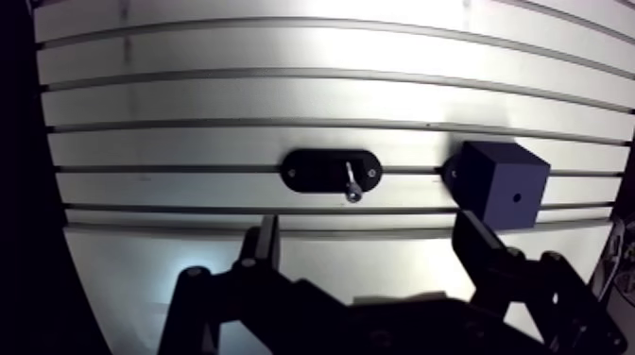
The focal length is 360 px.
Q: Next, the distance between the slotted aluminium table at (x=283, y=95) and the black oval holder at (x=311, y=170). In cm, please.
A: 7.9 centimetres.
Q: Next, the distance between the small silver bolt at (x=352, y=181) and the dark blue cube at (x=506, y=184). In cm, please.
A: 15.4 centimetres.
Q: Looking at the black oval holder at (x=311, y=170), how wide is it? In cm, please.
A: 4.4 centimetres.
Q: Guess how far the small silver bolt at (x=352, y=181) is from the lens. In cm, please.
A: 34.4 centimetres.
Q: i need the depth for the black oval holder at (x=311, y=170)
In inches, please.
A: 14.2 inches.
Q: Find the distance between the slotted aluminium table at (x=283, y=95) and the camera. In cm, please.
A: 34.7 centimetres.
